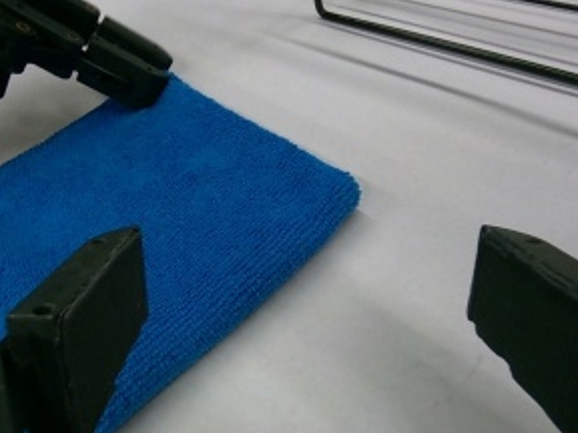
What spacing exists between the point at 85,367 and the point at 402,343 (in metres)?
0.101

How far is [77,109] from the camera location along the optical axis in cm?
25.2

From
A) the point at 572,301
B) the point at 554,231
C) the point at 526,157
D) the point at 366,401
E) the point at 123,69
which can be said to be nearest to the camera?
the point at 572,301

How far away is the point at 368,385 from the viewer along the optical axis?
134 mm

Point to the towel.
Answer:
[145,211]

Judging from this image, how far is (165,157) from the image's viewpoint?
0.653ft

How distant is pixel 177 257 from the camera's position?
164mm

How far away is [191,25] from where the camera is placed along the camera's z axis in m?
0.283

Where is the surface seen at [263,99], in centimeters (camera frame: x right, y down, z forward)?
(-1.3, -6.0, 22.4)

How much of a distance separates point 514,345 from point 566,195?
9.8cm

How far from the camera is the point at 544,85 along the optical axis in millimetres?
193

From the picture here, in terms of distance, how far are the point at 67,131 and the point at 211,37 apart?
106 millimetres

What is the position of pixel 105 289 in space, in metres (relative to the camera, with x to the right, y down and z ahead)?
(-0.033, 0.013, 0.076)

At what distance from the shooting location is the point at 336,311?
0.490 ft

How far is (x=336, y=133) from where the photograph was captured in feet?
0.654

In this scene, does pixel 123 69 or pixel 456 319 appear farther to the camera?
pixel 123 69

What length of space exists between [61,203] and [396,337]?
15.3 cm

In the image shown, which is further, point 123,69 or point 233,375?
point 123,69
